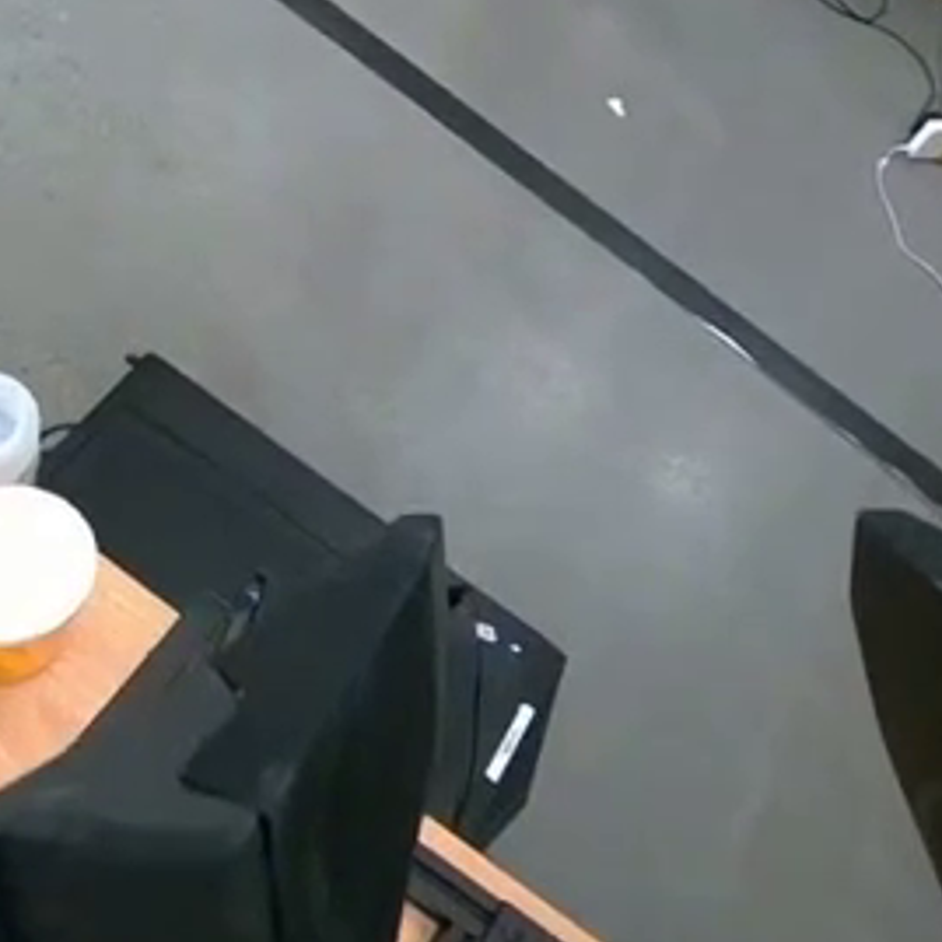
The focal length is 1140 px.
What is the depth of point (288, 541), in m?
0.962
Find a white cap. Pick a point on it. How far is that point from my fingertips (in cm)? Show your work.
Where the fingertips would meet: pixel (658, 588), depth: about 10.9 cm
White cap: pixel (8, 551), depth: about 31.2 cm
Forward = object depth - fingertip depth = 31.2 - 10.9 = 20.3 cm
Right of the fingertips: about -15.9 cm
Down from the fingertips: about 2.5 cm
Straight-line distance = sqrt(forward^2 + right^2 + down^2) = sqrt(20.3^2 + (-15.9)^2 + 2.5^2) = 25.9 cm
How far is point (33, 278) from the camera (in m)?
1.548
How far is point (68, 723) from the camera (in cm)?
36.1
